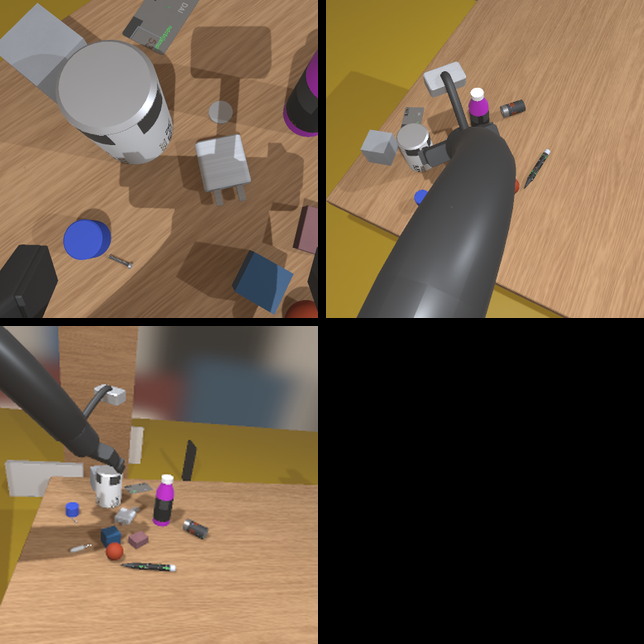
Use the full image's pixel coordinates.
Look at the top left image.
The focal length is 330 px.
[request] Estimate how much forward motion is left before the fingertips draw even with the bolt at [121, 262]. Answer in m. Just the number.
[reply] 0.127
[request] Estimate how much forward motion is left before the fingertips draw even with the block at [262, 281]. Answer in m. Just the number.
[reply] 0.092
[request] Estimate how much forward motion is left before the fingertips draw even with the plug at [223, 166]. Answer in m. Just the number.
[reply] 0.177
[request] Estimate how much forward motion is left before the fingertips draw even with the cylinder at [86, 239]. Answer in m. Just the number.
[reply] 0.125
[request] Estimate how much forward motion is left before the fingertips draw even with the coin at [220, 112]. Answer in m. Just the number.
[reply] 0.229
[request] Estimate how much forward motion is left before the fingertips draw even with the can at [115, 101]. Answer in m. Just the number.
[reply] 0.132
